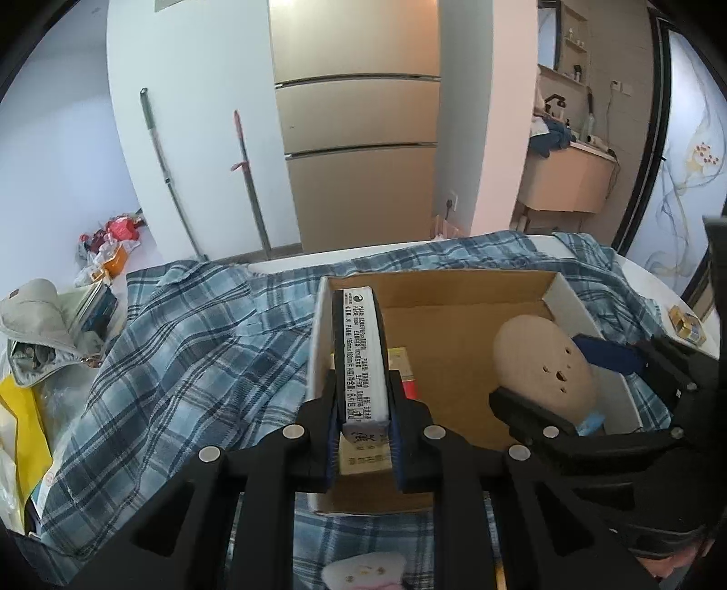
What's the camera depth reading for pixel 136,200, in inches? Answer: Roughly 86.6in.
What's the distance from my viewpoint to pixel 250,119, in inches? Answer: It's roughly 40.4in from the lens.
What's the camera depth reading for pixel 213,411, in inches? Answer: Roughly 6.7in.
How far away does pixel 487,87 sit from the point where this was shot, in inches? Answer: The depth is 29.9in.
